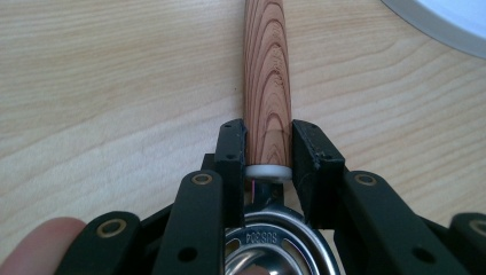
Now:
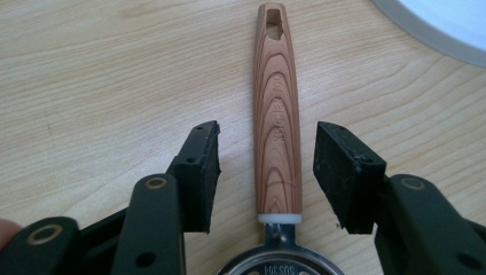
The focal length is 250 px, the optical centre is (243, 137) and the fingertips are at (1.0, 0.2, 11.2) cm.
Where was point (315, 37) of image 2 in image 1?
[303, 6]
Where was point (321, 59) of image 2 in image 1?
[308, 27]
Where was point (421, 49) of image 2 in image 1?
[409, 30]
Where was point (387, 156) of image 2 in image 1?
[374, 132]
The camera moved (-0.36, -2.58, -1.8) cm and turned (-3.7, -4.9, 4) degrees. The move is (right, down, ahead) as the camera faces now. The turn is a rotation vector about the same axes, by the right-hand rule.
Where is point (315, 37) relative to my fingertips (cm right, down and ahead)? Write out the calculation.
Same point in image 1: (303, 6)
Lens distortion: small
Without the rotation = (303, 6) rotated by (3.7, 4.9, -4) degrees = (318, -24)
Disparity in y = -24 − 37 = -61 px
Pixels from centre = -24 − 137 = -161 px
Depth = (focal length × move down − pixels from centre × move ahead) / disparity = (250 × (-2.58) − (-161) × (-1.8)) / (-61) = (-645 − 289.8) / (-61) = -934.8 / (-61) = 15.3 cm
Right of the camera = (x − centre x) × depth / focal length = (315 − 243) × 15.3 / 250 = 4.4 cm
Down from the camera = (y − centre y) × depth / focal length = (37 − 137) × 15.3 / 250 = -6.1 cm
Offset = (right, down, depth) − fingertips = (4.4, -6.1, 15.3) − (1.0, 0.2, 11.2) = (3.4, -6.3, 4.1) cm
Between the fingers? no
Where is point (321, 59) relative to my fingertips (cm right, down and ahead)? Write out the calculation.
Same point in image 1: (308, 27)
Lens distortion: small
Without the rotation = (308, 27) rotated by (3.7, 4.9, -4) degrees = (325, -1)
Disparity in y = -1 − 59 = -60 px
Pixels from centre = -1 − 137 = -138 px
Depth = (focal length × move down − pixels from centre × move ahead) / disparity = (250 × (-2.58) − (-138) × (-1.8)) / (-60) = (-645 − 248.4) / (-60) = -893.4 / (-60) = 14.9 cm
Right of the camera = (x − centre x) × depth / focal length = (321 − 243) × 14.9 / 250 = 4.6 cm
Down from the camera = (y − centre y) × depth / focal length = (59 − 137) × 14.9 / 250 = -4.6 cm
Offset = (right, down, depth) − fingertips = (4.6, -4.6, 14.9) − (1.0, 0.2, 11.2) = (3.6, -4.8, 3.7) cm
Between the fingers? no
